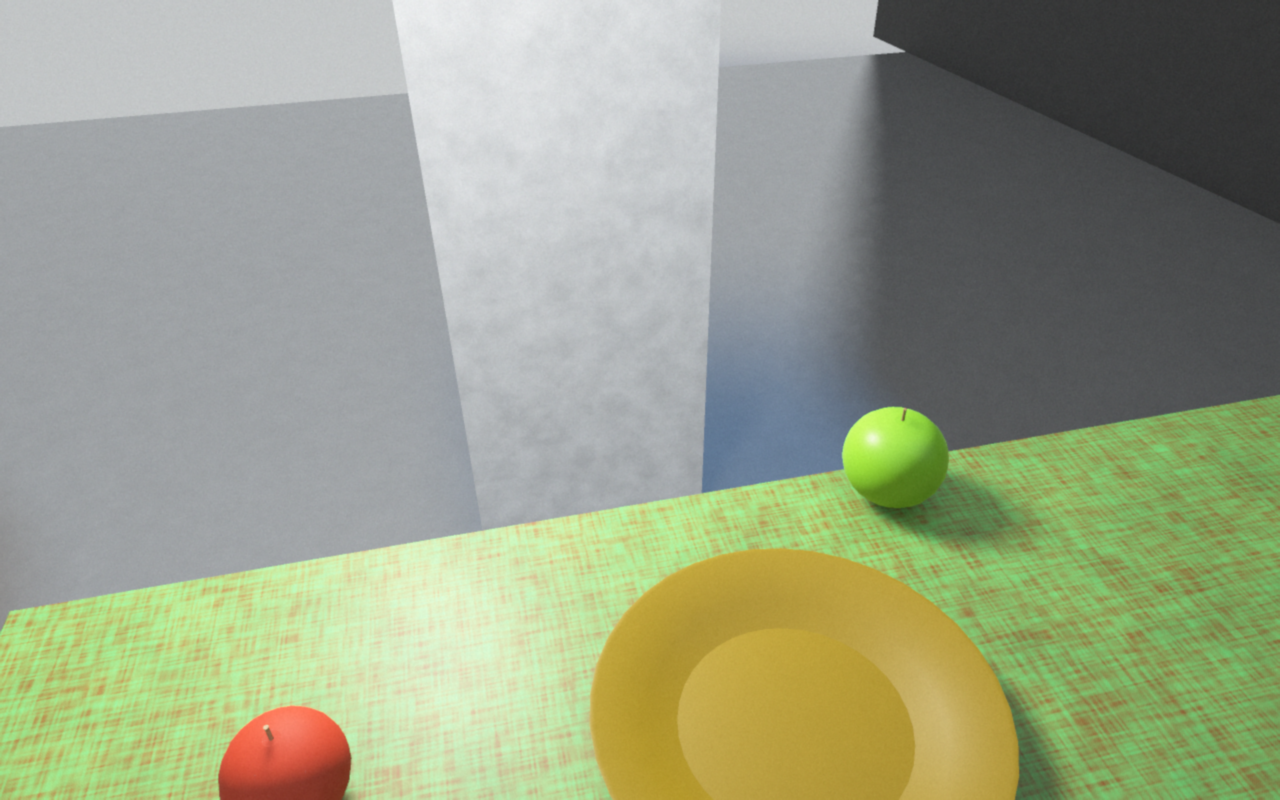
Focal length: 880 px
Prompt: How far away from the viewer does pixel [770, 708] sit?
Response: 20.4 inches

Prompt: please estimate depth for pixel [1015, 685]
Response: 21.0 inches

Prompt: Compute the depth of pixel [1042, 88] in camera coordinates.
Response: 157.8 inches

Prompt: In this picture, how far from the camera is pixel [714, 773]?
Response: 19.1 inches

